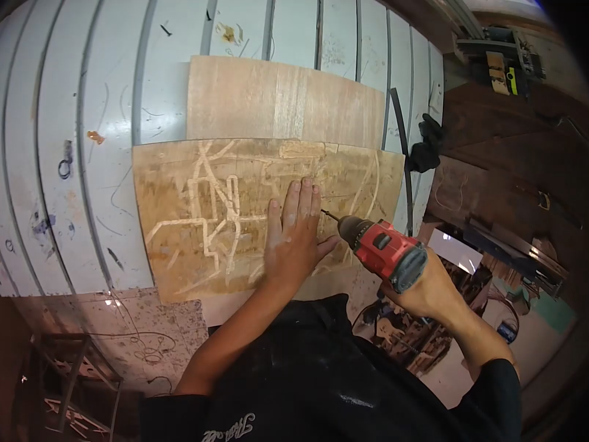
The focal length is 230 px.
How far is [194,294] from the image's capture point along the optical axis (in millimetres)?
344

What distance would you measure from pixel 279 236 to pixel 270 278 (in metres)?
0.074

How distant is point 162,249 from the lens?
29.0 cm

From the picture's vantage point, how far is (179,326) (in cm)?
133.5

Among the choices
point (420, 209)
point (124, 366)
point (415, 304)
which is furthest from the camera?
point (124, 366)

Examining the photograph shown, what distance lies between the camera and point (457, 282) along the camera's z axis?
1877 mm

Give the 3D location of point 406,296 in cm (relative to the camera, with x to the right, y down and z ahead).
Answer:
(13.9, 8.9, 24.2)

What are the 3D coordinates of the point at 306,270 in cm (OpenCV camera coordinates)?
(2.2, 8.4, 37.6)

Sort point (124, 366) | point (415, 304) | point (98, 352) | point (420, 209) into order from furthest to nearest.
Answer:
point (124, 366)
point (98, 352)
point (420, 209)
point (415, 304)

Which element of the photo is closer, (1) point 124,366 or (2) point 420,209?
(2) point 420,209

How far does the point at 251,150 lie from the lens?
30.0 cm

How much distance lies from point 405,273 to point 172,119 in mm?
376

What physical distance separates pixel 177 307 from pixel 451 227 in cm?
240.2

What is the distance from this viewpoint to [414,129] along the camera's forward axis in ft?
1.768

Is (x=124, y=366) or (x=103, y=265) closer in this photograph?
(x=103, y=265)

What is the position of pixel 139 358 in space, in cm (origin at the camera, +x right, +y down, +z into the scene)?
(-124.1, 111.9, 125.1)

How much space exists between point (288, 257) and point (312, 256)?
0.049 meters

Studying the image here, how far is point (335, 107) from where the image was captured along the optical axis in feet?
1.157

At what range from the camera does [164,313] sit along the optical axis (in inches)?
49.40

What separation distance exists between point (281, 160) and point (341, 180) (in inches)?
4.90

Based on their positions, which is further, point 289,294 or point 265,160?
point 289,294

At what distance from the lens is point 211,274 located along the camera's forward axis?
13.62 inches

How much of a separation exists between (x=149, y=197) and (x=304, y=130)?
0.832 feet
